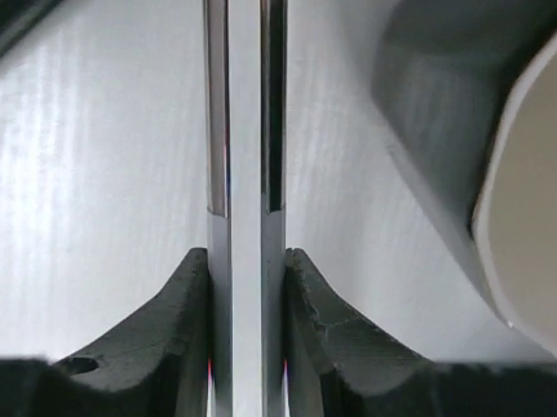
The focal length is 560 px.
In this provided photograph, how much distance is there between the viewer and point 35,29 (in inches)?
7.03

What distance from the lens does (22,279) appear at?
0.709ft

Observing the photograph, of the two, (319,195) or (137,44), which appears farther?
(319,195)

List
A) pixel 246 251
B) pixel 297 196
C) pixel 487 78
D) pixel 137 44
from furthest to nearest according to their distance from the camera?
1. pixel 297 196
2. pixel 137 44
3. pixel 246 251
4. pixel 487 78

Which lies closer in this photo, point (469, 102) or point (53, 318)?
point (469, 102)

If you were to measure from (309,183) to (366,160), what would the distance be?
23 millimetres

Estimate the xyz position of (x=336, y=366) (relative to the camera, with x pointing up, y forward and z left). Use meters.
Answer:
(-0.021, 0.074, -0.008)

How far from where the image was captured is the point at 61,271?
0.710ft

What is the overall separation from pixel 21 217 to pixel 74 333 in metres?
0.055

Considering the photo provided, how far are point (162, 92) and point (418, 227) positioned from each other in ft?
0.367

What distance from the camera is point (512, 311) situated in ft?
0.331

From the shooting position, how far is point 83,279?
219mm

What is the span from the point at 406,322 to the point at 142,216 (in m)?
0.120

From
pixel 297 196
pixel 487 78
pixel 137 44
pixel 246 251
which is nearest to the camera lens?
pixel 487 78

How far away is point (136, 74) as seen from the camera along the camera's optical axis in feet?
0.616

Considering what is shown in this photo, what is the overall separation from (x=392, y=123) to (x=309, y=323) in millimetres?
116

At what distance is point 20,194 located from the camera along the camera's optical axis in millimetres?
202

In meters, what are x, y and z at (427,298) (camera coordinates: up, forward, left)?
(-0.038, 0.239, -0.062)

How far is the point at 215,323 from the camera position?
4.75 inches

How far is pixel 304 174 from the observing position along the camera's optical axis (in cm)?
21.0

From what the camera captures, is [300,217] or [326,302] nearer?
[326,302]

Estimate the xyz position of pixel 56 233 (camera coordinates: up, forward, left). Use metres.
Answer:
(-0.009, 0.209, 0.085)

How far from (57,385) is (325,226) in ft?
0.601
